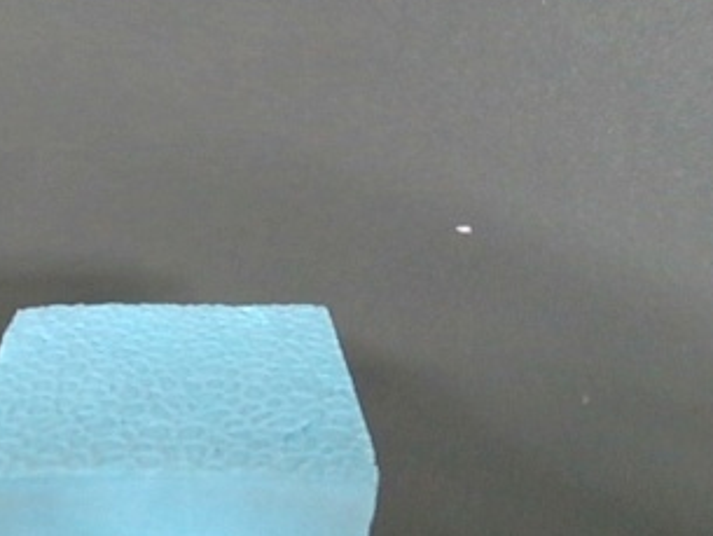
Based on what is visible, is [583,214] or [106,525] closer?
[106,525]

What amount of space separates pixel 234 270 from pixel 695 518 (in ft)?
0.49

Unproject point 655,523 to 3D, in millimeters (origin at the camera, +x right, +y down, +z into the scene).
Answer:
(84, 72, 269)

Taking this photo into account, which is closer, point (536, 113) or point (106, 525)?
point (106, 525)

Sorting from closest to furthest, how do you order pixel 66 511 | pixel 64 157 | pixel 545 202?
pixel 66 511
pixel 64 157
pixel 545 202

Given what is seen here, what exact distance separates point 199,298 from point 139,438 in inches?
4.69

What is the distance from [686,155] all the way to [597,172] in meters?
0.02

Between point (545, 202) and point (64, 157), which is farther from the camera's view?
point (545, 202)

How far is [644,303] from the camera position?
252mm

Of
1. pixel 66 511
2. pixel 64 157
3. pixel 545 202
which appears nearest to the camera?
pixel 66 511

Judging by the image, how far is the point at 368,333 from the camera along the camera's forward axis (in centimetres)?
24.2

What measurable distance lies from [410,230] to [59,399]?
5.11 inches

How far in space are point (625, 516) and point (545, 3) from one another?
0.14 meters

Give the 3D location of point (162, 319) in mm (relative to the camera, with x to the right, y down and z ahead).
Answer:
(-32, 9, 147)

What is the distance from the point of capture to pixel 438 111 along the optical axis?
9.10 inches

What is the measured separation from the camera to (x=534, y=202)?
0.789ft

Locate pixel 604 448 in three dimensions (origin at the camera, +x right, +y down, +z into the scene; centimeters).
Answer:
(6.7, 5.0, 26.1)

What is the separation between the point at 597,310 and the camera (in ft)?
0.82

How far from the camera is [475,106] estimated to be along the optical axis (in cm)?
23.2

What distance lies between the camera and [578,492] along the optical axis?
263 mm

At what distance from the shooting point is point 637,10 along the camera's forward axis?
0.23 meters

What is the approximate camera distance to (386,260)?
23.8 centimetres
